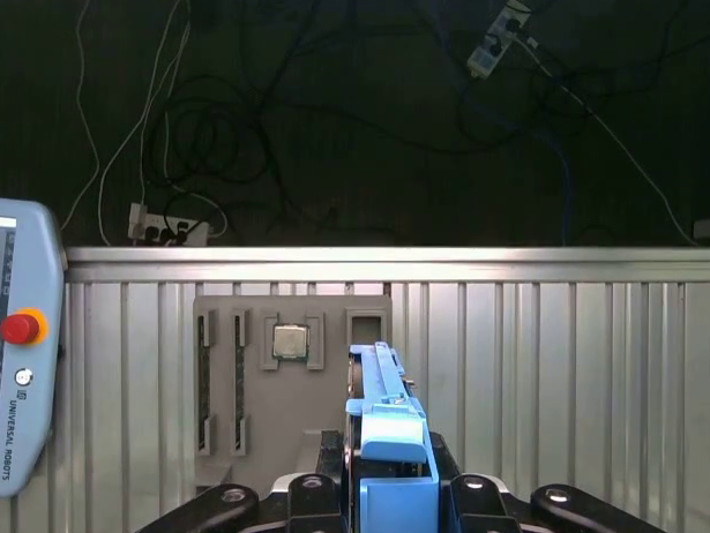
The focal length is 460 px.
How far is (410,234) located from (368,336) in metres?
0.890

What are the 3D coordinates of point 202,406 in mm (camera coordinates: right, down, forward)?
(-154, 142, 458)

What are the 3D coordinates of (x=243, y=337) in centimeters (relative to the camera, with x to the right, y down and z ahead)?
(-11.2, 7.1, 45.6)

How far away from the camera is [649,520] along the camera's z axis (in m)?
0.485

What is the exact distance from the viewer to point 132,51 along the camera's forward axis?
1.337 metres

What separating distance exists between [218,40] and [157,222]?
1.825ft

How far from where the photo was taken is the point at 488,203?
52.66 inches

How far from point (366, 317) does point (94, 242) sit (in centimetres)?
115.8

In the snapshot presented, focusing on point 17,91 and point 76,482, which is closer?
point 76,482

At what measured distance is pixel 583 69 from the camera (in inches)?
52.69

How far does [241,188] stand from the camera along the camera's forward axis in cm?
133.0

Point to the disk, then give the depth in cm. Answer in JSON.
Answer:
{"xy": [381, 380], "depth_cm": 18.0}

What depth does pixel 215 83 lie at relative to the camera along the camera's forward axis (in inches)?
52.51

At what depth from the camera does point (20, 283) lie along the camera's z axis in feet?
1.471

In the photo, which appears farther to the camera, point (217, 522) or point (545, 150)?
point (545, 150)

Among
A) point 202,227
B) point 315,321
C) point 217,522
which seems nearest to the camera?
point 217,522

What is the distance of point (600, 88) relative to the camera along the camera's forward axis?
1.340 metres

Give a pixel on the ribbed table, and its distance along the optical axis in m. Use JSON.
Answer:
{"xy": [566, 362], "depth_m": 0.488}

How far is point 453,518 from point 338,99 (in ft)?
4.403
